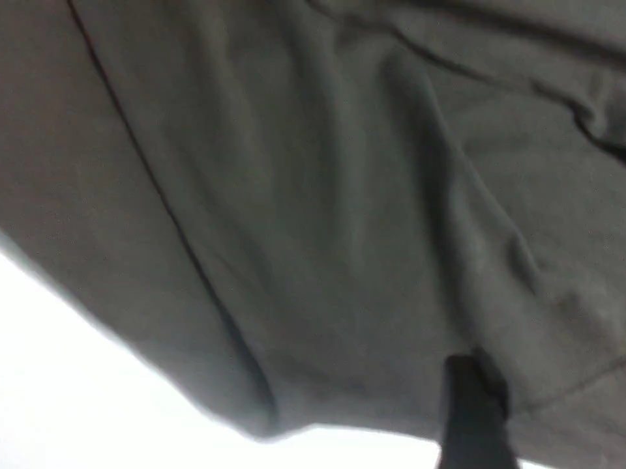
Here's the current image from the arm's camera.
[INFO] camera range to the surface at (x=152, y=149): 0.289 metres
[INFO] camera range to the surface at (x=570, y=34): 0.328 metres
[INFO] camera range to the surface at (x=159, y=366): 0.291 metres
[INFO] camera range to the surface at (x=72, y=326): 0.290 metres
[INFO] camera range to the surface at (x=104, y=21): 0.289 metres
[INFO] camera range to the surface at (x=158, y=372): 0.292 metres
